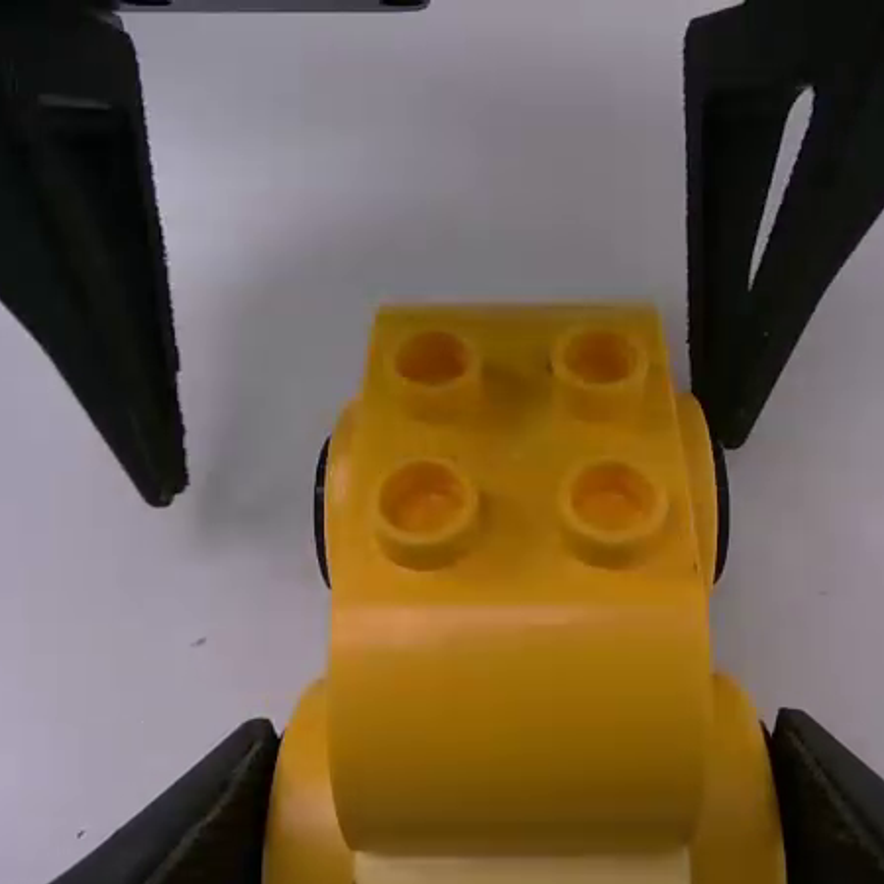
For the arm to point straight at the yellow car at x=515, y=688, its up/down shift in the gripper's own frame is twenty-seven millimetres up.
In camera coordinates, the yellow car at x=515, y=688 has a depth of sixty-seven millimetres.
